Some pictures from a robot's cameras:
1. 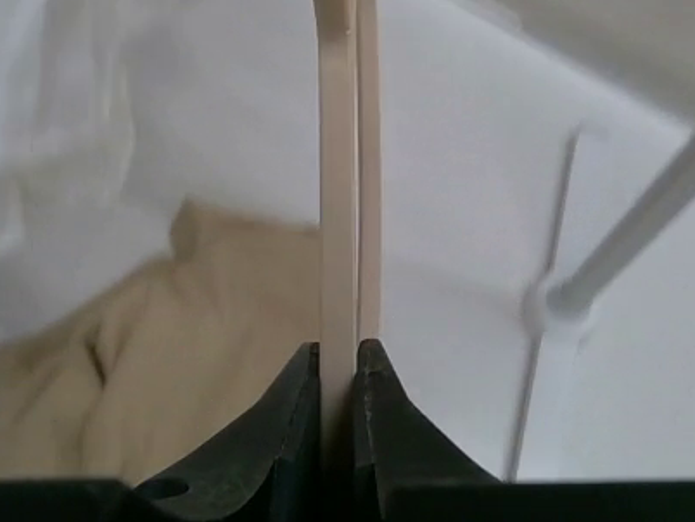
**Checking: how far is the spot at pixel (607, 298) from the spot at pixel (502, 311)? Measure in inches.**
Straight line: 3.7 inches.

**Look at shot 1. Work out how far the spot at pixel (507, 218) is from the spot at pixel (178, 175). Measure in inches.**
About 11.2 inches.

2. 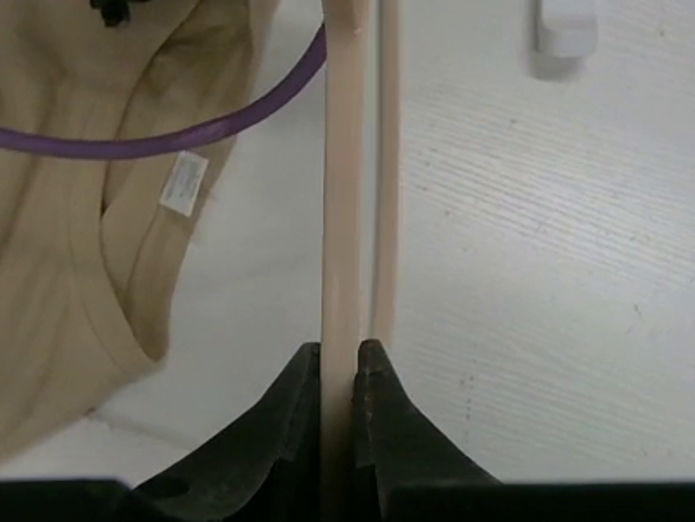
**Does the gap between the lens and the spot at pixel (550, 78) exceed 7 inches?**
Yes.

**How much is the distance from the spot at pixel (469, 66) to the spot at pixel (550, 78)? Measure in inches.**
Around 1.8 inches.

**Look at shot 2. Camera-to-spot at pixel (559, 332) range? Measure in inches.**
That's 14.6 inches.

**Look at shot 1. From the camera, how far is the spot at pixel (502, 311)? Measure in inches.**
Depth: 21.8 inches.

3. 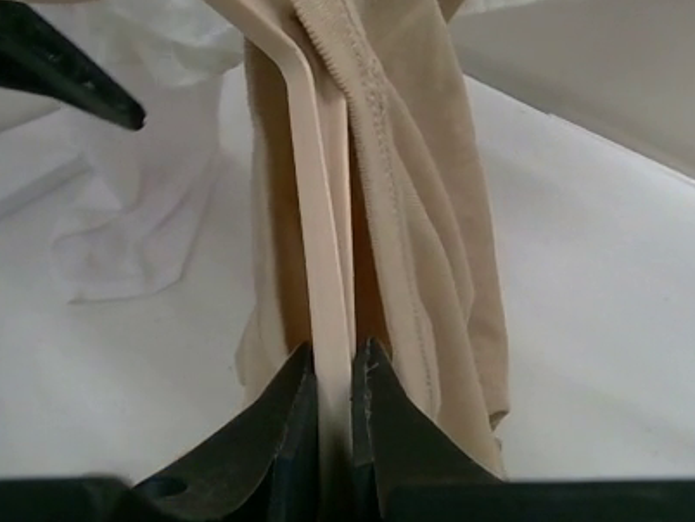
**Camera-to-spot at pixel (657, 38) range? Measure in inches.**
26.8 inches.

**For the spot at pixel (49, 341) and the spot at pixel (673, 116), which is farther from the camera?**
The spot at pixel (673, 116) is the farther one.

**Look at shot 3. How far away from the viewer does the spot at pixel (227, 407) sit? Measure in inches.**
20.3 inches, roughly.

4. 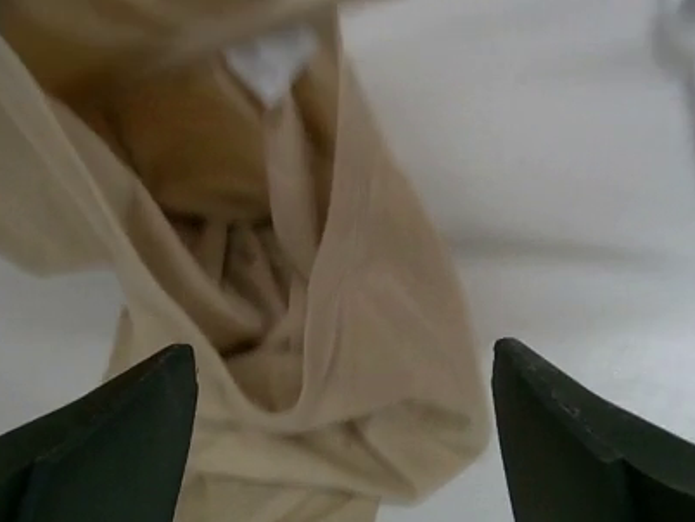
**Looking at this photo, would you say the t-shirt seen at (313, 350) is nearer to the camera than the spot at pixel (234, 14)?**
No.

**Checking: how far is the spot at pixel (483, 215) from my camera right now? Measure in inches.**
Looks like 15.7 inches.

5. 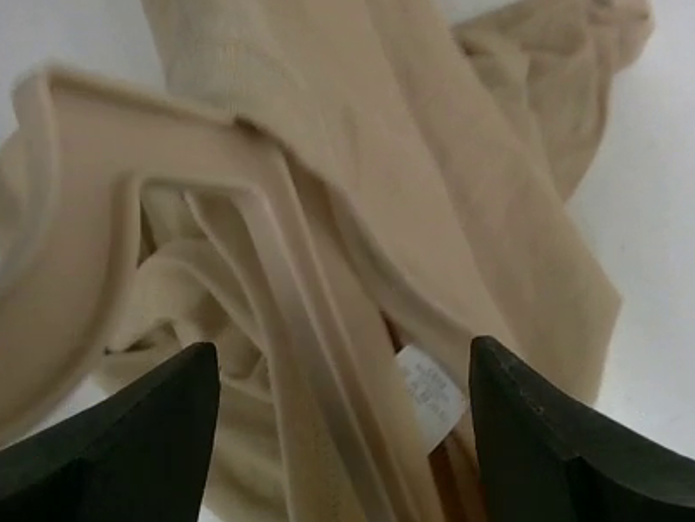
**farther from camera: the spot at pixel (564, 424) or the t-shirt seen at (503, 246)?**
It's the t-shirt seen at (503, 246).

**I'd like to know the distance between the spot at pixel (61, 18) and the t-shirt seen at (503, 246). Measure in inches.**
Around 9.7 inches.

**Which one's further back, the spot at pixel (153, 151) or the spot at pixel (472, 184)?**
The spot at pixel (472, 184) is further away.

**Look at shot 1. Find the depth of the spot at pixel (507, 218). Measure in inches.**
23.3 inches, roughly.

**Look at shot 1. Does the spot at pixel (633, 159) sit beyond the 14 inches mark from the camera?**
Yes.

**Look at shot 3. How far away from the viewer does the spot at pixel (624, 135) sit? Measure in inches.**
Depth: 30.2 inches.

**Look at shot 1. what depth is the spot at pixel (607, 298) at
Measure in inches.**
That's 22.4 inches.

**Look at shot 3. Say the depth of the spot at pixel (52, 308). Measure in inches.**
Roughly 23.3 inches from the viewpoint.

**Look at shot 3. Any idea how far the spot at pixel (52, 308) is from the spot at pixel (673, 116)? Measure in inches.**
25.2 inches or so.

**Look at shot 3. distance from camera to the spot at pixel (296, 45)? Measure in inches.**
About 5.6 inches.

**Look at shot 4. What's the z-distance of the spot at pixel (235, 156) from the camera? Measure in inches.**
Close to 12.6 inches.

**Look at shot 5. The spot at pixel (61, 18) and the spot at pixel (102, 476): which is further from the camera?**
The spot at pixel (61, 18), by depth.

